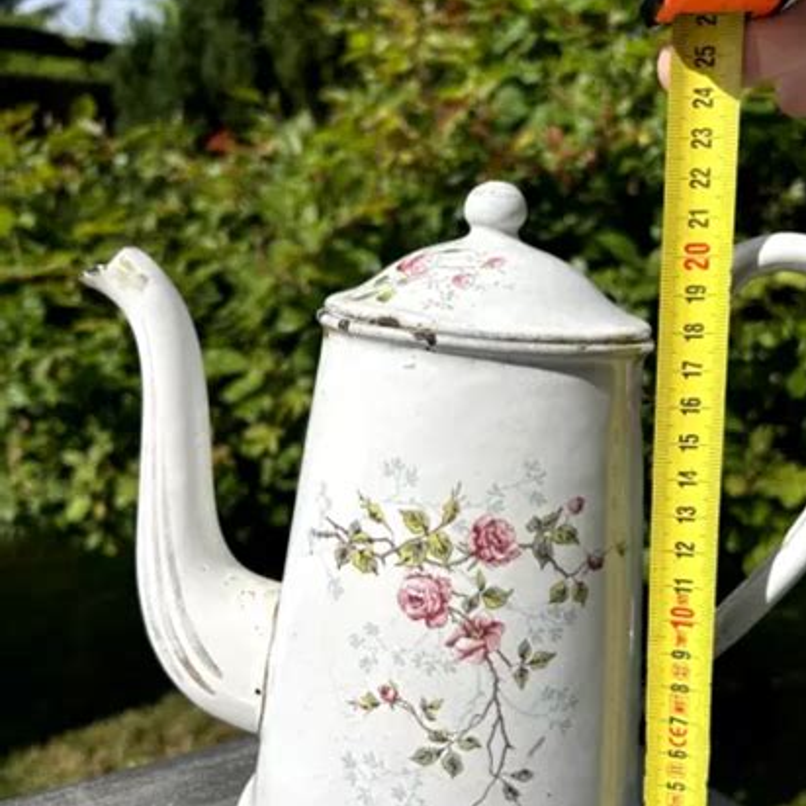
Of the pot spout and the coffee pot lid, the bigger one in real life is the pot spout.
